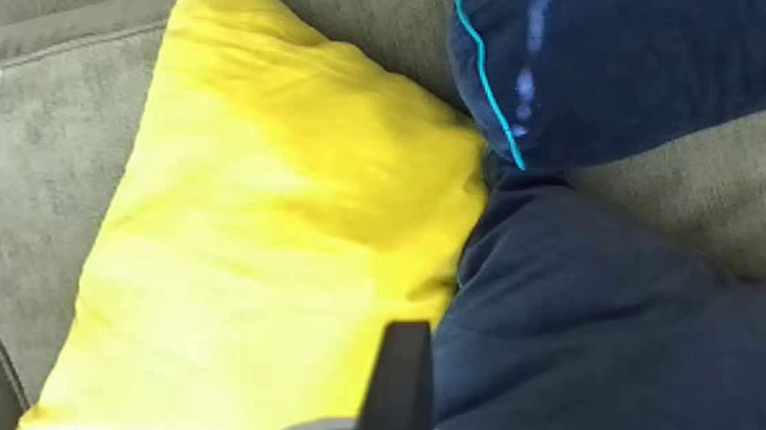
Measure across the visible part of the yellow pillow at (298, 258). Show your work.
Actual span ≈ 28.8 cm
Endpoints: (115, 191), (443, 311)
Apparent span = sqrt((443 - 115)^2 + (311 - 191)^2) = 349 px
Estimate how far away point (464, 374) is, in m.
0.693
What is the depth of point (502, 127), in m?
0.718
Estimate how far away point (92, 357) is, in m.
0.801
